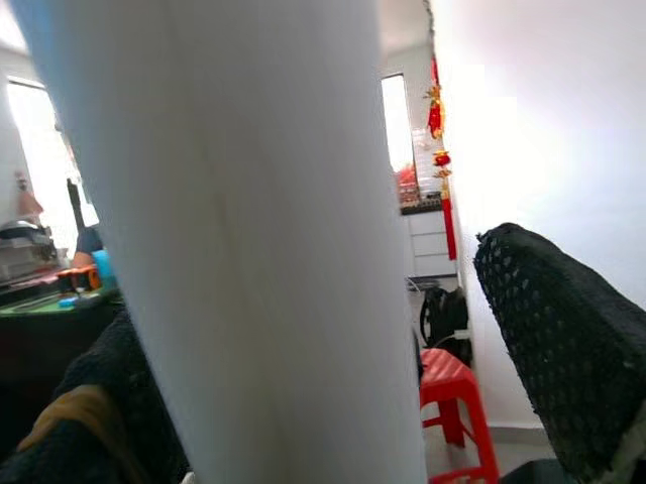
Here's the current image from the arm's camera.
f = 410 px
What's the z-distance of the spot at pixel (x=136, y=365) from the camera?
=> Approximately 2.5 inches
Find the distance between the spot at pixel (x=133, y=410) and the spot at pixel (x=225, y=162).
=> Approximately 1.7 inches
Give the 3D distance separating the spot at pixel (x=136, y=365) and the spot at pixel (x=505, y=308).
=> Approximately 2.7 inches
